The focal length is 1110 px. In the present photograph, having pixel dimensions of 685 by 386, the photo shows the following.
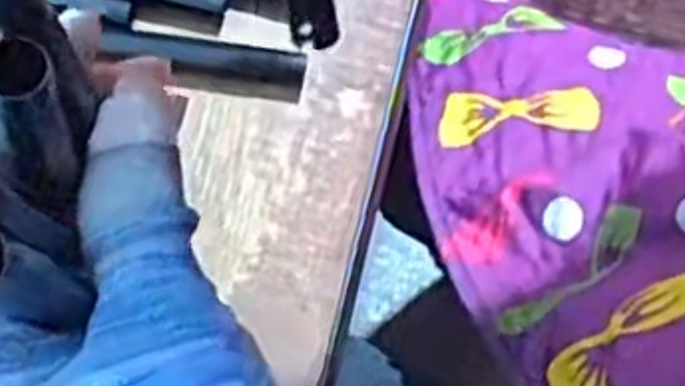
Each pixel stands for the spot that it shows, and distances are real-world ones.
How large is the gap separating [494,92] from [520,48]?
1.22 inches

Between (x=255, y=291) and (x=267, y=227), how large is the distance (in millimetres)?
22

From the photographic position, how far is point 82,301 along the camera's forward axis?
0.204m

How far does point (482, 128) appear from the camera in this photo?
0.521 metres

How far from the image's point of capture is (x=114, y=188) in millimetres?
215

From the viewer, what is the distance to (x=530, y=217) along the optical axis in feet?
1.518

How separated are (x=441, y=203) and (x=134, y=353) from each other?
1.001ft

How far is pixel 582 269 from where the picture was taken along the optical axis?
1.449 ft

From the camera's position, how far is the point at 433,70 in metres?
0.547

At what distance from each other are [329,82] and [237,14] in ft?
0.133

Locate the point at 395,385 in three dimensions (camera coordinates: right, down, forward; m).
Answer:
(0.025, 0.091, 0.522)

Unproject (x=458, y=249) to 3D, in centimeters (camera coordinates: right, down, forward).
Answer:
(4.9, 2.4, 47.1)

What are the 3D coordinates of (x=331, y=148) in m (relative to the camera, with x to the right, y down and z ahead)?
(-0.004, -0.015, 0.370)

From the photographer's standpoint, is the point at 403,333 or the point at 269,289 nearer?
the point at 269,289

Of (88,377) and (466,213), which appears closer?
(88,377)

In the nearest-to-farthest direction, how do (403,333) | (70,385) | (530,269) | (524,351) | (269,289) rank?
(70,385) → (269,289) → (524,351) → (530,269) → (403,333)

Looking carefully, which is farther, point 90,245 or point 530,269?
point 530,269

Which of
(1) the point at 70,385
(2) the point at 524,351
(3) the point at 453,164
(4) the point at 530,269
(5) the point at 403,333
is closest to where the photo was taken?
(1) the point at 70,385

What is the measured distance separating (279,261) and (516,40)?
23.9 cm

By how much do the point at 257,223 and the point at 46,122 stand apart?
0.164 metres

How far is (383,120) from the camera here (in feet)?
1.232

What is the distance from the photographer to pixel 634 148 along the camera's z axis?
17.76 inches

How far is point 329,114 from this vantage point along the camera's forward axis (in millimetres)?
374
